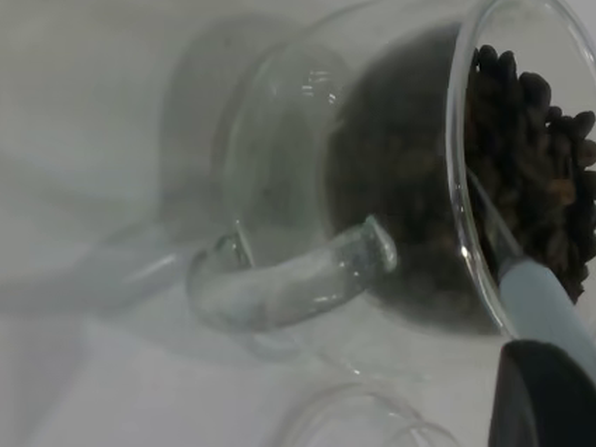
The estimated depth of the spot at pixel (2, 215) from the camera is 18.4 cm.
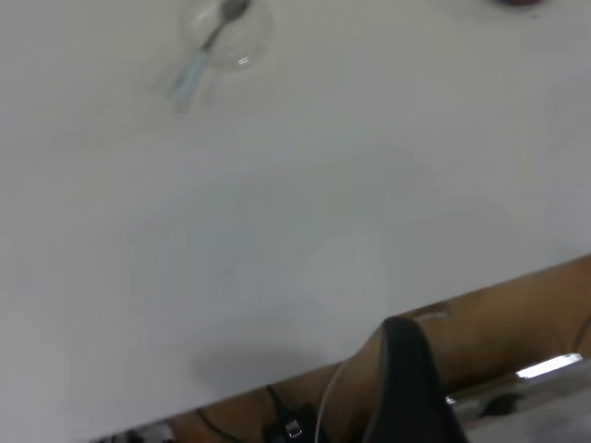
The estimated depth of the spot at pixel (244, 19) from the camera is 55.8 cm.
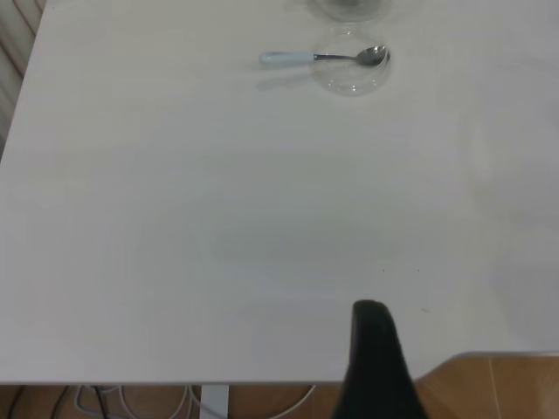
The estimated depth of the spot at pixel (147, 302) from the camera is 47.4 cm.
